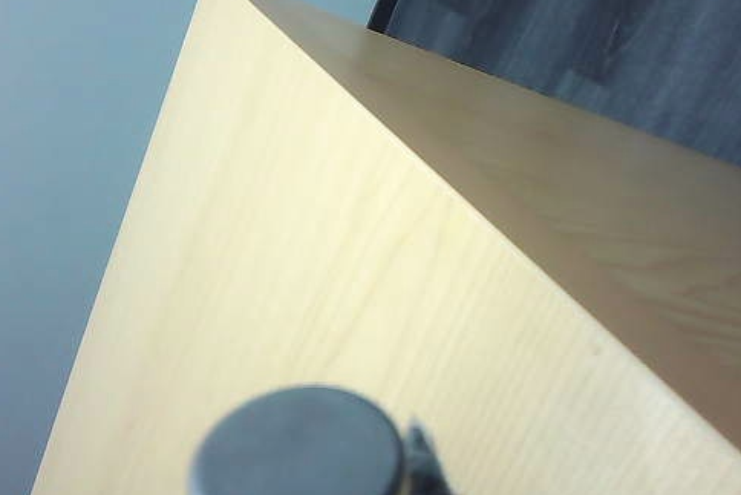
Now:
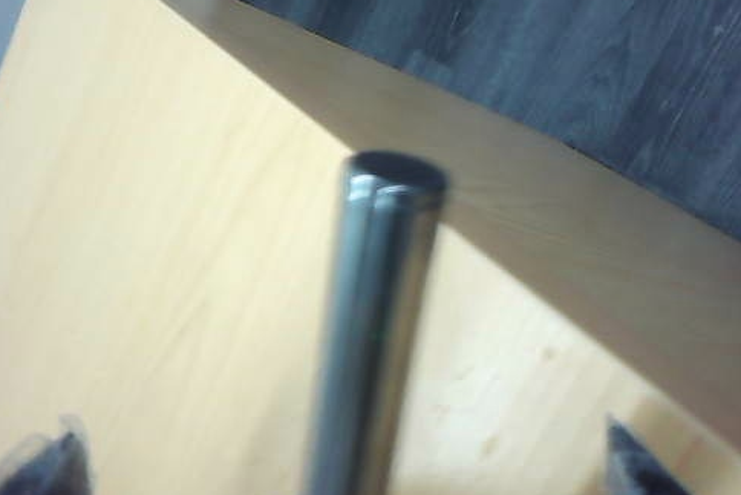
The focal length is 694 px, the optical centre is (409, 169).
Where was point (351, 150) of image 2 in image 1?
[501, 232]
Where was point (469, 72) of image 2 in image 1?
[629, 93]
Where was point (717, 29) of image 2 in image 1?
out of view
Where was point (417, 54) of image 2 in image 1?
[570, 74]
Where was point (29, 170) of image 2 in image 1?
[182, 218]
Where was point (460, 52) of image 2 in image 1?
[618, 72]
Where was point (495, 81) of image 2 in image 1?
[659, 102]
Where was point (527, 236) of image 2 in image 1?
[733, 341]
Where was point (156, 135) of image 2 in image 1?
[295, 193]
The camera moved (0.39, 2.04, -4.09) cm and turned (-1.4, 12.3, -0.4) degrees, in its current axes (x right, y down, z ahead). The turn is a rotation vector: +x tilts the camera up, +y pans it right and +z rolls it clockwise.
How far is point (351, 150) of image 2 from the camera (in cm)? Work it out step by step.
Match in image 1: (501, 232)
Lens distortion: small
With the camera's turn undone = (501, 232) rotated by (1.4, -12.3, 0.4) degrees = (351, 215)
Shift in y = 215 - 150 = 65 px
Pixels from centre = 215 - 169 = 46 px
Depth = (focal length × move down - pixels from centre × move ahead) / shift = (694 × 2.04 - 46 × (-4.09)) / 65 = (1415.76 - (-188.14)) / 65 = 1603.9 / 65 = 24.7 cm
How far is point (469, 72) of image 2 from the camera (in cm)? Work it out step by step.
Match in image 1: (629, 93)
Lens distortion: small
With the camera's turn undone = (629, 93) rotated by (1.4, -12.3, 0.4) degrees = (474, 80)
Shift in y = 80 - 72 = 8 px, too small to triangulate
Estimated depth ≈ 121.9 cm
